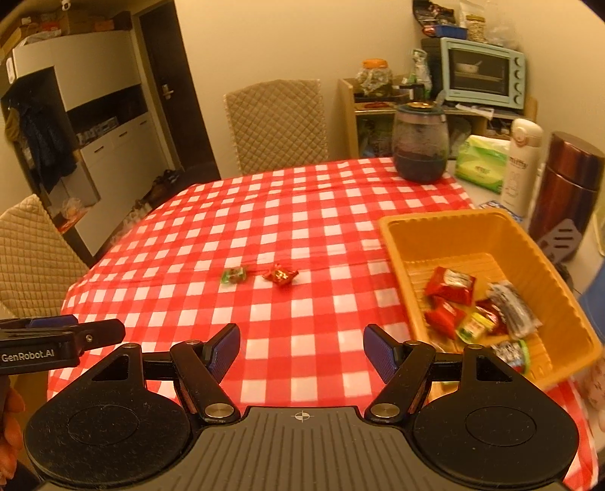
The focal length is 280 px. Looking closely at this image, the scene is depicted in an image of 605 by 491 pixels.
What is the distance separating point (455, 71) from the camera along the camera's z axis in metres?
0.855

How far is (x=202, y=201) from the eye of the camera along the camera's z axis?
65.2 cm

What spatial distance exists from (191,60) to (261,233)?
125.6 cm

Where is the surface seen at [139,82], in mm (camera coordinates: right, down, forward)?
(-1756, -1948, 2244)

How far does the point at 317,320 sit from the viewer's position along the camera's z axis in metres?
0.340

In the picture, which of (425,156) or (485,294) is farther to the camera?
(425,156)

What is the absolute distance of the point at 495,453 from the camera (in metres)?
0.036

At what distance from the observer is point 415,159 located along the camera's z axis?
0.520 meters

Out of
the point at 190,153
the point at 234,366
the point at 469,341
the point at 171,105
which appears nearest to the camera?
the point at 469,341

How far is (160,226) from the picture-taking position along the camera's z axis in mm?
597

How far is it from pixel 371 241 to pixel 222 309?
245mm

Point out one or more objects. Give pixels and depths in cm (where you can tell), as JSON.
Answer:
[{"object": "red candy", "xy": [281, 273], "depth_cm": 38.8}, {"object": "pale blue toaster oven", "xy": [482, 71], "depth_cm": 83.5}, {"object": "white bottle", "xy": [523, 166], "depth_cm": 36.3}, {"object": "quilted chair", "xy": [278, 125], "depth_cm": 113.9}, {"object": "red-and-white checked tablecloth", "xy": [302, 226], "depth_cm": 49.6}, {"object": "brown metal canister", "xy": [567, 185]}]

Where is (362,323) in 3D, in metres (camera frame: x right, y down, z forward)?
(0.073, 0.074, 0.326)

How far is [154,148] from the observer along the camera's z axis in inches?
104.51

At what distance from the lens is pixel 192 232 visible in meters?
0.548

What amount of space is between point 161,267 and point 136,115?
2.895 meters

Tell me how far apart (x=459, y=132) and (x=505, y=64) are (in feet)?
1.429

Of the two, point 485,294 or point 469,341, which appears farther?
point 485,294
